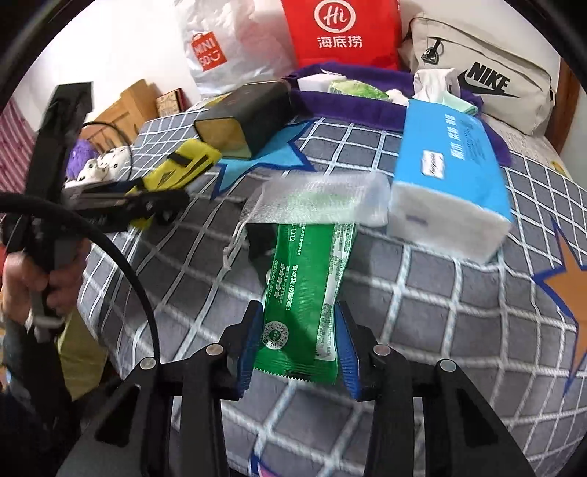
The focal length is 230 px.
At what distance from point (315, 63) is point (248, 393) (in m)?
0.561

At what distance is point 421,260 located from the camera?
0.146m

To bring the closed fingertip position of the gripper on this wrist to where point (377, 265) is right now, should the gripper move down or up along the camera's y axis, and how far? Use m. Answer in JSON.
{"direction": "up", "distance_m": 0.025}

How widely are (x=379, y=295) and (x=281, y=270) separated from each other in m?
0.067

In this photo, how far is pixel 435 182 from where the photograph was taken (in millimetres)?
112

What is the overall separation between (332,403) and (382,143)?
0.257 m

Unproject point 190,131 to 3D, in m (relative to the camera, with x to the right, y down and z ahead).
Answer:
(-0.197, -0.217, 0.338)

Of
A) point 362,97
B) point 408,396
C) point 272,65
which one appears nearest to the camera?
point 408,396

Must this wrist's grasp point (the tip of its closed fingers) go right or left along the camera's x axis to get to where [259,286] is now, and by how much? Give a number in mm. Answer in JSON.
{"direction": "left", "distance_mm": 29}

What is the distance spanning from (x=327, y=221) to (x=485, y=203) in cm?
10.3

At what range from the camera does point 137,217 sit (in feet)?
0.424

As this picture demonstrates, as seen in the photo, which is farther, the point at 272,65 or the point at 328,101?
the point at 272,65

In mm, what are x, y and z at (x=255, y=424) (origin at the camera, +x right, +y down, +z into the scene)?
(-26, 107, 106)

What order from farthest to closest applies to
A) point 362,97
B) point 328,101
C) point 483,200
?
1. point 328,101
2. point 362,97
3. point 483,200

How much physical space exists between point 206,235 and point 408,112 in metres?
0.225

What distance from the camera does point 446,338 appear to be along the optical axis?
0.377 ft

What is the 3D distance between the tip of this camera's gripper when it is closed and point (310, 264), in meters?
0.029

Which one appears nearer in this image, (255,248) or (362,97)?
(255,248)

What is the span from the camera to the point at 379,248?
0.157 meters

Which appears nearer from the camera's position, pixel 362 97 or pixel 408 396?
pixel 408 396

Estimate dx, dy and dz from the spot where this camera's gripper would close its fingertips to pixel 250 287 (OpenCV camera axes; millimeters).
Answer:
(-37, -8, 33)

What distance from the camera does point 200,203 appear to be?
0.221m

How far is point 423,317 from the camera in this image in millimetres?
127

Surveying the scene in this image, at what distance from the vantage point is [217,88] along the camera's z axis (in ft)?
1.422

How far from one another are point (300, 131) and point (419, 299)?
0.240 m

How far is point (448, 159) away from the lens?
118 mm

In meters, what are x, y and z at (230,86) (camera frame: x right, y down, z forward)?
(-0.163, -0.392, 0.420)
